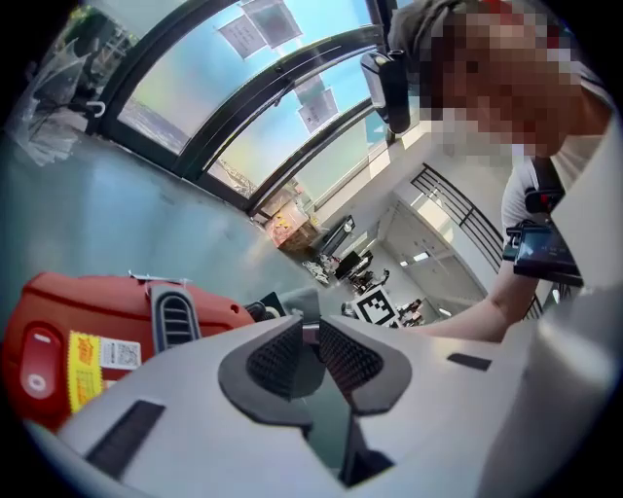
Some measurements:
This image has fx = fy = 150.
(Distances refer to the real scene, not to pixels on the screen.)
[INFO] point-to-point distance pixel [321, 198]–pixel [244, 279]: 1.80 meters.
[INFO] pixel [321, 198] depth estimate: 2.26 meters.
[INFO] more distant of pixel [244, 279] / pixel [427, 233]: Pixel [427, 233].
